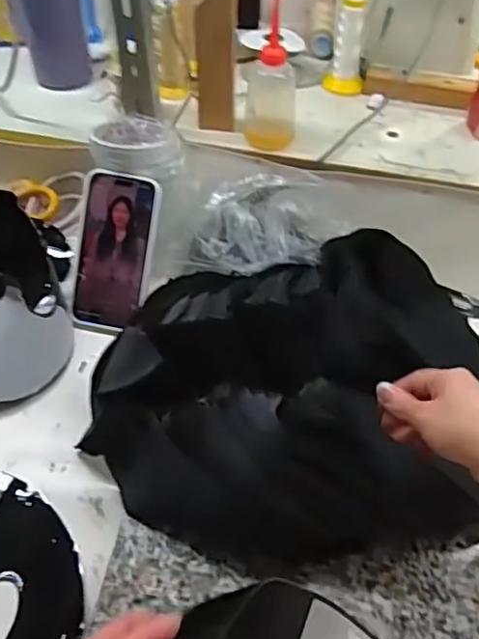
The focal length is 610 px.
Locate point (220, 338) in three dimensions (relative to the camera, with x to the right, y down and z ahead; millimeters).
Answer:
(-17, 18, 567)

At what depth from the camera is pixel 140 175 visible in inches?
26.06

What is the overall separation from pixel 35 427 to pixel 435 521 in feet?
1.26

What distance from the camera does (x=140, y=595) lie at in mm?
463

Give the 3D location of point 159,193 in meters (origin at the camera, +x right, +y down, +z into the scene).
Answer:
(-0.083, -0.133, 0.659)

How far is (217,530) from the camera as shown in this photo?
0.48 metres

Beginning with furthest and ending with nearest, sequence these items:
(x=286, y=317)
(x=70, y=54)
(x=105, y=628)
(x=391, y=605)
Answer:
(x=70, y=54) → (x=286, y=317) → (x=391, y=605) → (x=105, y=628)

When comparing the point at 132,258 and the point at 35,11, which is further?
the point at 35,11

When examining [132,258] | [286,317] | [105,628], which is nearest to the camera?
[105,628]

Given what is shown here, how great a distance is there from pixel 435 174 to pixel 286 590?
1.740 ft

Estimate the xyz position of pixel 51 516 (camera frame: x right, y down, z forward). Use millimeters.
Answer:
(-161, 171, 531)

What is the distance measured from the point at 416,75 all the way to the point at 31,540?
2.589 feet

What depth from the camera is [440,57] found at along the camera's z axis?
86.9cm

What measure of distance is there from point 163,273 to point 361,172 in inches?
10.75

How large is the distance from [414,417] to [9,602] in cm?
34.9

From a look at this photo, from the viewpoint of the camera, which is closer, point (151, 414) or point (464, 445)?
point (464, 445)

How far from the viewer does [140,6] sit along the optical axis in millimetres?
626

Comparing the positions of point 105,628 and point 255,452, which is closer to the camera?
point 105,628

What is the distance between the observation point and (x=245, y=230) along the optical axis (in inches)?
27.34

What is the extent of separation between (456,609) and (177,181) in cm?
50.5

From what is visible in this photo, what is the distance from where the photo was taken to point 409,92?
87.1 centimetres

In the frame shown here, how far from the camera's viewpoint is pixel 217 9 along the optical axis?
69.8 cm

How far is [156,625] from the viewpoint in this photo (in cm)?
37.3
